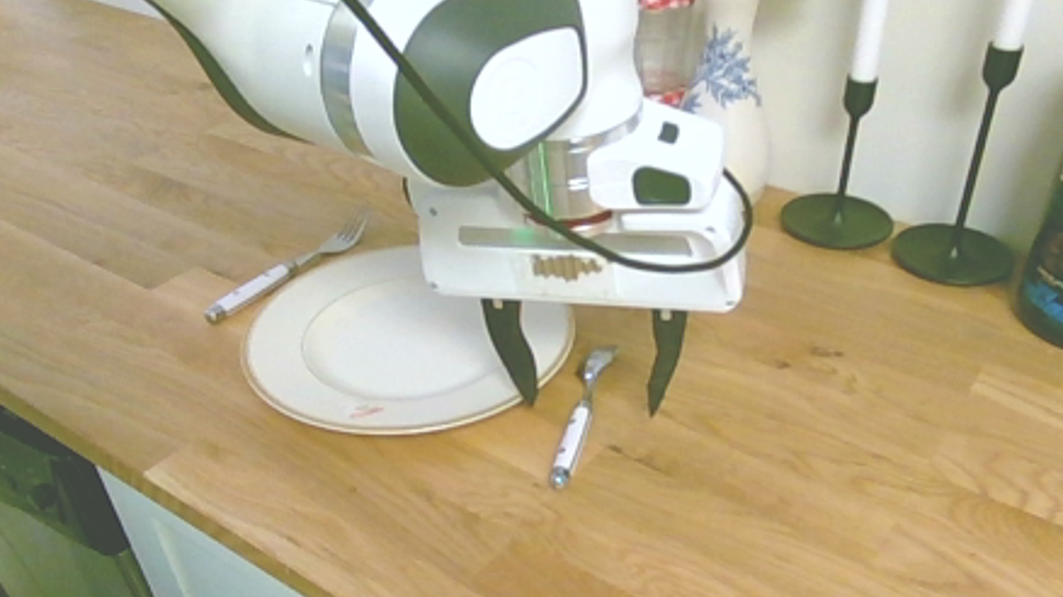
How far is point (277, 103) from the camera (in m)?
0.442
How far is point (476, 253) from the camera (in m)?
0.575
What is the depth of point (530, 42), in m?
0.398
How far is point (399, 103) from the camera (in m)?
0.386
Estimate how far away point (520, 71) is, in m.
0.401
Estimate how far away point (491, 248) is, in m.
0.570
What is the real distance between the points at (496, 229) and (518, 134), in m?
0.151
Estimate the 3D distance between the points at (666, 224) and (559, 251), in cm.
7.2
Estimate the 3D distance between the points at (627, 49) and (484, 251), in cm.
15.4
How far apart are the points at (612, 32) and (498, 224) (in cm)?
14.2
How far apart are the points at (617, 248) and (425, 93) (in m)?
0.191
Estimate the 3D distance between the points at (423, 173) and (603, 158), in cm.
11.2
